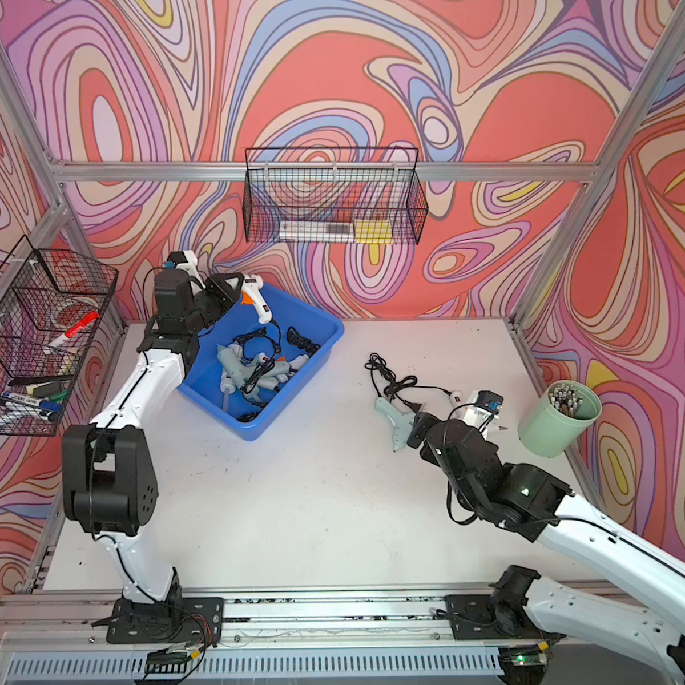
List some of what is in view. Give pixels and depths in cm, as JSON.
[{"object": "white box in basket", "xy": [326, 231], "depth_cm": 84.8}, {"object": "green pen holder cup", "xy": [563, 412], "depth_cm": 84.7}]
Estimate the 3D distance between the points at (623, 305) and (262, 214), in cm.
81.3
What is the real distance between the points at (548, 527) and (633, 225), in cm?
69.3
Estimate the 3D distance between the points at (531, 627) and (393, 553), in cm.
25.5
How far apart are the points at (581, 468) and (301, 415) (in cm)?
67.5
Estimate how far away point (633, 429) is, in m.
0.83
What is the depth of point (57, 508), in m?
0.93
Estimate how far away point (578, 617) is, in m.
0.57
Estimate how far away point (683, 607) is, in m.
0.42
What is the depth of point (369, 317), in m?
1.27
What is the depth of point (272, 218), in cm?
102.7
